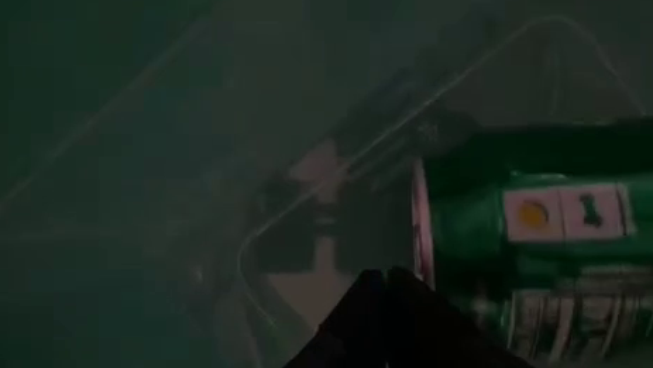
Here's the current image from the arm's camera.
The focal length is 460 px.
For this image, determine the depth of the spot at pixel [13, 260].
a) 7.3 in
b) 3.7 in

a)

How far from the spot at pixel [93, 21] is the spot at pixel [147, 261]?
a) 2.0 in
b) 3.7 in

b)

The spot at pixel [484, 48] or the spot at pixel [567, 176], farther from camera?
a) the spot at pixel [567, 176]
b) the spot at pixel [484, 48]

b)

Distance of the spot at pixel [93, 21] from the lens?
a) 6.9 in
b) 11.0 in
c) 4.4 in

a)

